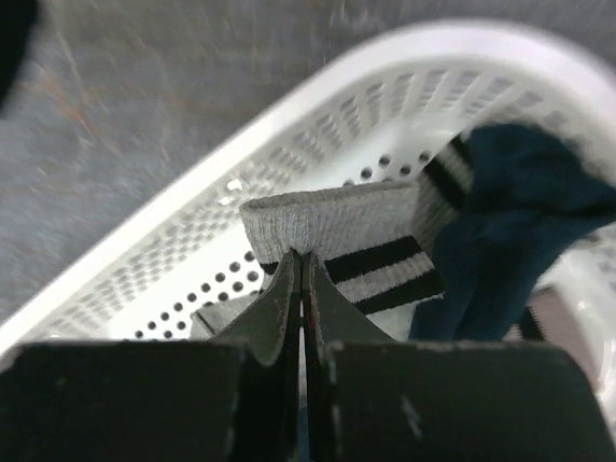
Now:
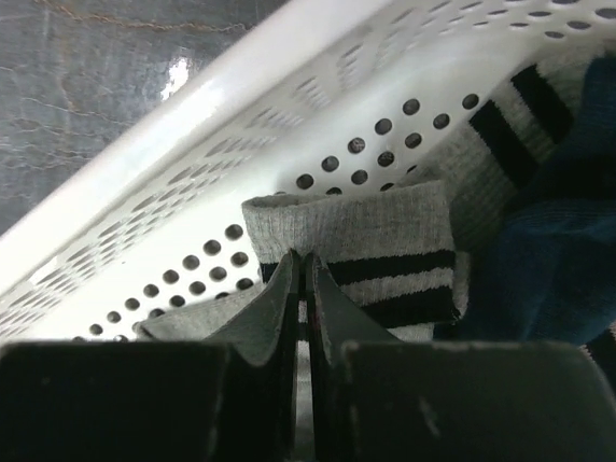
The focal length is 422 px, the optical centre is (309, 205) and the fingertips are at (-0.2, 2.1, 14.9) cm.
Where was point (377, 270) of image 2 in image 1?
[367, 263]
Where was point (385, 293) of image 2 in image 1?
[375, 286]
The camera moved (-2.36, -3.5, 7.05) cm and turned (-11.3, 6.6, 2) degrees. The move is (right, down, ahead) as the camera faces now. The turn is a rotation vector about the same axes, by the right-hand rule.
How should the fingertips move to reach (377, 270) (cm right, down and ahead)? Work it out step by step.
Same point in image 1: (367, 263)
Lens distortion: small
Corrected for the turn = (367, 263) rotated by (11.3, -6.6, -2) degrees = (318, 178)
Disparity in y = 178 − 270 = -92 px
Pixels from centre = 178 − 205 = -27 px
Depth = (focal length × move down − pixels from centre × move ahead) ÷ disparity = (422 × (-3.5) − (-27) × 7.05) ÷ (-92) = (-1477 − (-190.35)) ÷ (-92) = -1286.65 ÷ (-92) = 14.0 cm
Right of the camera = (x − centre x) × depth ÷ focal length = (377 − 309) × 14.0 ÷ 422 = 2.3 cm
Down from the camera = (y − centre y) × depth ÷ focal length = (270 − 205) × 14.0 ÷ 422 = 2.2 cm
From the fingertips = (right, down, depth) − fingertips = (2.3, 2.2, 14.0) − (-0.2, 2.1, 14.9) = (2.5, 0.1, -0.9) cm
Between the fingers? maybe
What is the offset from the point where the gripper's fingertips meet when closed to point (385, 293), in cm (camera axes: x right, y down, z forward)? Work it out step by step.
Same point in image 1: (375, 286)
Lens distortion: small
Corrected for the turn = (375, 286) rotated by (11.3, -6.6, -2) degrees = (326, 200)
Disparity in y = 200 − 293 = -93 px
Pixels from centre = 200 − 205 = -5 px
Depth = (focal length × move down − pixels from centre × move ahead) ÷ disparity = (422 × (-3.5) − (-5) × 7.05) ÷ (-93) = (-1477 − (-35.25)) ÷ (-93) = -1441.75 ÷ (-93) = 15.5 cm
Right of the camera = (x − centre x) × depth ÷ focal length = (385 − 309) × 15.5 ÷ 422 = 2.8 cm
Down from the camera = (y − centre y) × depth ÷ focal length = (293 − 205) × 15.5 ÷ 422 = 3.2 cm
From the fingertips = (right, down, depth) − fingertips = (2.8, 3.2, 15.5) − (-0.2, 2.1, 14.9) = (3.0, 1.1, 0.6) cm
Between the fingers? maybe
